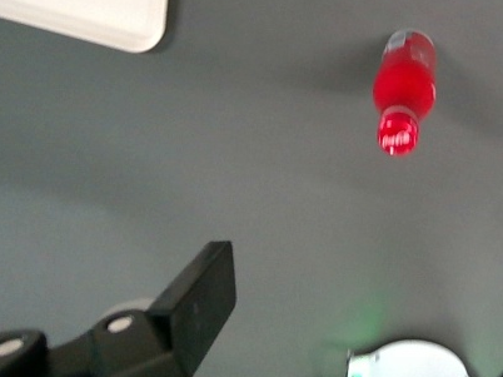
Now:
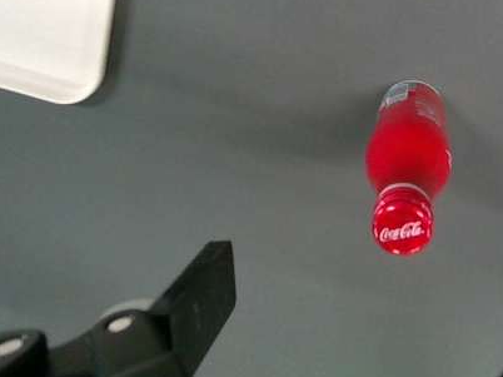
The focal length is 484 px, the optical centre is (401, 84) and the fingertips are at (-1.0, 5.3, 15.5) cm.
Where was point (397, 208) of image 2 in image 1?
[394, 125]
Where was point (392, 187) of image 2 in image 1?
[391, 110]
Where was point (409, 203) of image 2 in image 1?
[402, 121]
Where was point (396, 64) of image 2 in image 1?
[396, 16]
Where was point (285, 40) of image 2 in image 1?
out of view
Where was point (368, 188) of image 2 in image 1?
[373, 110]
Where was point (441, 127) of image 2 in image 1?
[429, 67]
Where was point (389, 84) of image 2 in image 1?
[391, 32]
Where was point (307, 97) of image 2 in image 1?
[325, 42]
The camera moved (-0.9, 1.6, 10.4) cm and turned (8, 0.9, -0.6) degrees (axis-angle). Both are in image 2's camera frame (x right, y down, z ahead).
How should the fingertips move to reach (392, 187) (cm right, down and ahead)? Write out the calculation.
In image 1: (391, 110)
Lens distortion: small
Without the rotation = (391, 110) rotated by (-8, -0.9, 0.6) degrees = (383, 179)
Parallax in x = 383 - 392 = -9 px, too small to triangulate
Depth: about 23.9 cm
Right of the camera = (x - centre x) * depth / focal length = (392 - 401) * 23.9 / 484 = -0.4 cm
Down from the camera = (y - centre y) * depth / focal length = (187 - 84) * 23.9 / 484 = 5.1 cm
From the fingertips = (right, down, depth) - fingertips = (-0.4, 5.1, 23.9) - (-1.0, 5.3, 15.5) = (0.6, -0.2, 8.4) cm
Would the fingertips close on that exact spot? no
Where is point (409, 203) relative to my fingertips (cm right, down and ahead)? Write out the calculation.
In image 1: (402, 121)
Lens distortion: small, but the point shifts too little to triangulate reliably
Depth: about 22.5 cm
Right of the camera = (x - centre x) * depth / focal length = (409 - 401) * 22.5 / 484 = 0.4 cm
Down from the camera = (y - centre y) * depth / focal length = (203 - 84) * 22.5 / 484 = 5.5 cm
From the fingertips = (right, down, depth) - fingertips = (0.4, 5.5, 22.5) - (-1.0, 5.3, 15.5) = (1.4, 0.2, 7.0) cm
Would the fingertips close on that exact spot? no
